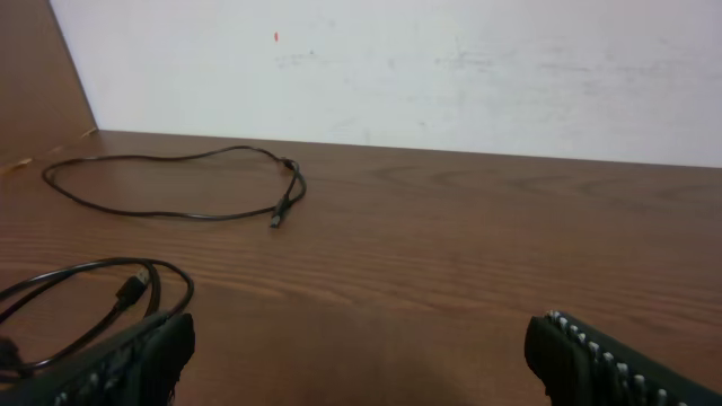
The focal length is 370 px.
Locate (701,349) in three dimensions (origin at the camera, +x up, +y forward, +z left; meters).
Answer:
(-0.115, 0.287, -0.266)

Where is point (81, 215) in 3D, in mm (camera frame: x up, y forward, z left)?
(-14, 429, 334)

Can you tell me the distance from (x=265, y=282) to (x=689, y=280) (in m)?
0.410

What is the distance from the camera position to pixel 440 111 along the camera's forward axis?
57.7 cm

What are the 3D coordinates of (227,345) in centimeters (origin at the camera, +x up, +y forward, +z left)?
(-11.0, 28.2, 10.6)

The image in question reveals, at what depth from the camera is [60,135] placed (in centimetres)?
59.8

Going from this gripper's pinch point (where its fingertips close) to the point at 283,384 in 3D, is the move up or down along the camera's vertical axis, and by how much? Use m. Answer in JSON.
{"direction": "down", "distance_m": 0.093}

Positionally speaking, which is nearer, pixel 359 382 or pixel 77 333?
pixel 359 382

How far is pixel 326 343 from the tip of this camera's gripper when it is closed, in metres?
0.208

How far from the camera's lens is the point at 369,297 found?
0.329 meters

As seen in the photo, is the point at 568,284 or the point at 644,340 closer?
the point at 644,340

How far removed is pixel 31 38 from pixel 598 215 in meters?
0.832

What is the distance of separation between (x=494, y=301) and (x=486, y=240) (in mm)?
90

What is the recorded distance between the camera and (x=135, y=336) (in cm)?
7.3

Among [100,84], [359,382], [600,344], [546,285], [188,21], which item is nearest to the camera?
[600,344]

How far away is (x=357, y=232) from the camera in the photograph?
1.346ft

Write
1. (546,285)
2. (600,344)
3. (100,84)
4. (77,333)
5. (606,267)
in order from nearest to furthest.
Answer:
(600,344), (77,333), (546,285), (606,267), (100,84)

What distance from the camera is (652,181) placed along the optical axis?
530mm

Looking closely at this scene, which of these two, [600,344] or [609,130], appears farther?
[609,130]

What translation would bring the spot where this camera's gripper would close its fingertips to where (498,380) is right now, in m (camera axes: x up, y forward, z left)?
(-0.093, 0.166, -0.097)

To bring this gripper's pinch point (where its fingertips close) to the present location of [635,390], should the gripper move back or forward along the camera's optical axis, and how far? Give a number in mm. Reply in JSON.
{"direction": "back", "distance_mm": 35}

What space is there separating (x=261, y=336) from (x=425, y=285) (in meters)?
0.152

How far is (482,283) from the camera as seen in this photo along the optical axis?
1.133 ft

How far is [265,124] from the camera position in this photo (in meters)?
0.625

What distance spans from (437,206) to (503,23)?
0.919ft

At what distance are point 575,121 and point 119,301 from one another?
2.061ft

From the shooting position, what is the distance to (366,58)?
0.552m
